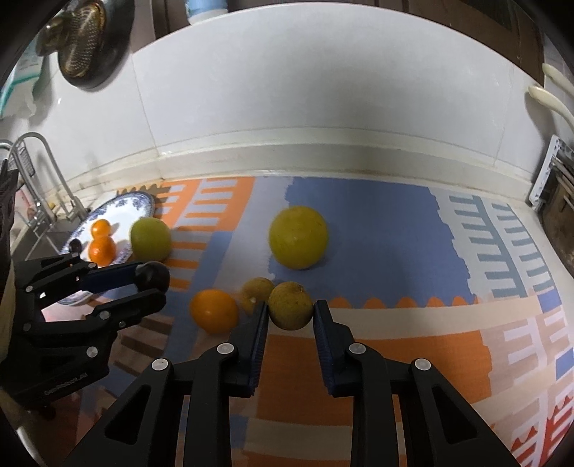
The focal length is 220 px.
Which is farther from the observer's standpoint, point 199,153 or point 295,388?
point 199,153

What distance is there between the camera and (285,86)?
228mm

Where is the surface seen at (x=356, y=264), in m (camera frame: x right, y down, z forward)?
(0.057, 0.015, 0.187)

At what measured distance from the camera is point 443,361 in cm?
11.8

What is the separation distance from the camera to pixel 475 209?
22.4 cm

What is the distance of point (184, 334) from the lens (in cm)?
15.0

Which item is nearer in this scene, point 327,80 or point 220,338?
point 220,338

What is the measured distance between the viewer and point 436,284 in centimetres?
16.3

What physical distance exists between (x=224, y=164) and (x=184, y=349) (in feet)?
0.868

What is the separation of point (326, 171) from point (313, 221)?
0.161 metres

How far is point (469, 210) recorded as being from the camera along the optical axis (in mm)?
223

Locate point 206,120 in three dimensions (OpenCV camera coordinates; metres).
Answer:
(-0.123, -0.186, 0.271)

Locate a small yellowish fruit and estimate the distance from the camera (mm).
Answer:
(290, 305), 110 mm

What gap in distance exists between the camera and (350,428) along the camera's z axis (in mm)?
99

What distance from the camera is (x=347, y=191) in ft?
0.846

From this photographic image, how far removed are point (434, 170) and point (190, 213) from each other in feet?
1.134

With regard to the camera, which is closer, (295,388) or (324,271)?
(295,388)

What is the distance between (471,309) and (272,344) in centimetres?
17.1
